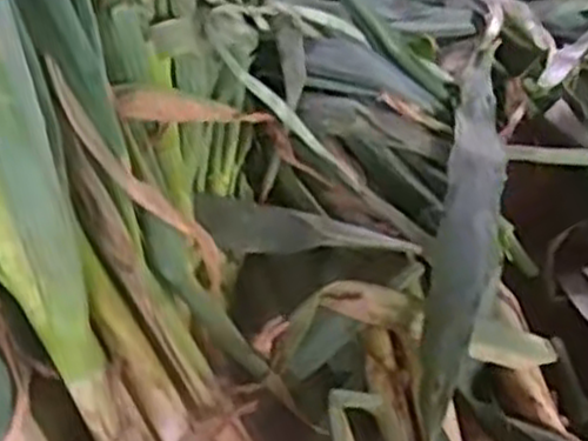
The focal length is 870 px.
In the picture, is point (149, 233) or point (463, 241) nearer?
point (149, 233)

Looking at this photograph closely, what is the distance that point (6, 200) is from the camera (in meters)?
0.52

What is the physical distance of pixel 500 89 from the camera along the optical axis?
89.1 cm

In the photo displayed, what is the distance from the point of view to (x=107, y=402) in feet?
1.71

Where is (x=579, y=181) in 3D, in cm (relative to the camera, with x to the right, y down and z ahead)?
(28.5, -3.9, 86.0)

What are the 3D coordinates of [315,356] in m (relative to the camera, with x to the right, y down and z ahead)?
(0.016, 0.096, 0.620)

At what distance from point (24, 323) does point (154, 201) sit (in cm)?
11.1

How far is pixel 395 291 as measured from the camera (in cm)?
63.4

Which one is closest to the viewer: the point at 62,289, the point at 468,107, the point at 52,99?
the point at 62,289

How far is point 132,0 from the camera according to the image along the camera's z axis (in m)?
0.66

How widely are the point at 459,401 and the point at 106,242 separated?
270mm

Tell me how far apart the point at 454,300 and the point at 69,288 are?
0.27 m

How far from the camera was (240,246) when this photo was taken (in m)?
0.66

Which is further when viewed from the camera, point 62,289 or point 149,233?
point 149,233

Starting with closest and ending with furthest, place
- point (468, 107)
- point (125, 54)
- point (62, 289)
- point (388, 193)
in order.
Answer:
point (62, 289), point (125, 54), point (388, 193), point (468, 107)

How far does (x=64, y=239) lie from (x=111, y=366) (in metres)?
0.08

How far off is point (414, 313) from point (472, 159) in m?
0.15

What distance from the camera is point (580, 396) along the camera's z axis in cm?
69.3

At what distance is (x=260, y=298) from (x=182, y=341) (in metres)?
0.13

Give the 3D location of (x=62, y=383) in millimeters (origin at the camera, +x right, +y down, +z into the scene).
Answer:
(-138, 98, 532)

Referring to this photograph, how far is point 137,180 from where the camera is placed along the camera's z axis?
57.5 cm

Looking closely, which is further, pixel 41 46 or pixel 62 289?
pixel 41 46

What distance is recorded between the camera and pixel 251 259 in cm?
68.1
